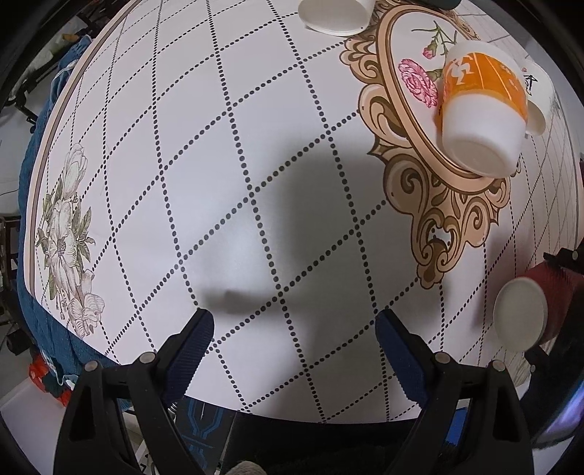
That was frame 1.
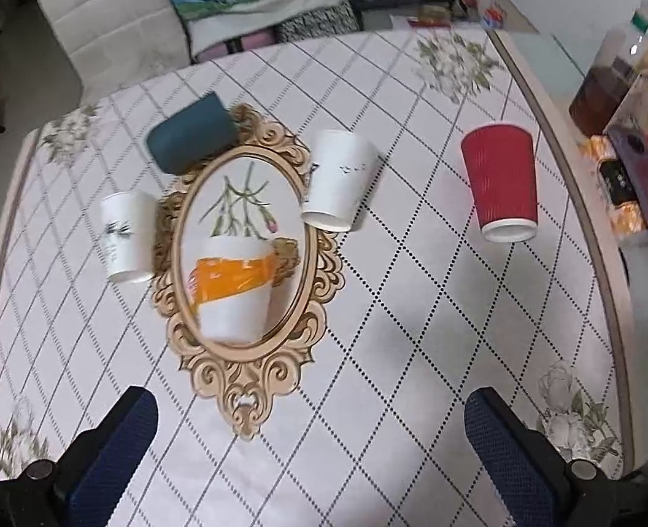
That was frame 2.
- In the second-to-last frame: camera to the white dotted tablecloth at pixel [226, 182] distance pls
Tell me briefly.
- About 19.3 cm from the camera.
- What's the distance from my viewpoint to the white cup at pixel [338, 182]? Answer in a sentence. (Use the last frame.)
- The white cup at pixel [338, 182] sits about 36.4 cm away.
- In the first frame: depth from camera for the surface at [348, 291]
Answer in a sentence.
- Its depth is about 20.6 cm.
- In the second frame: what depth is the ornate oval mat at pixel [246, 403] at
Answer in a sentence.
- That's 34.9 cm.
